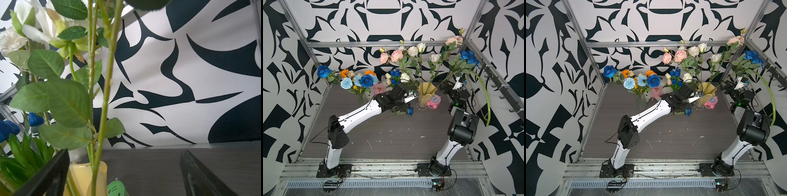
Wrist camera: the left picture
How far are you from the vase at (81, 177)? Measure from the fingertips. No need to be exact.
13 cm.

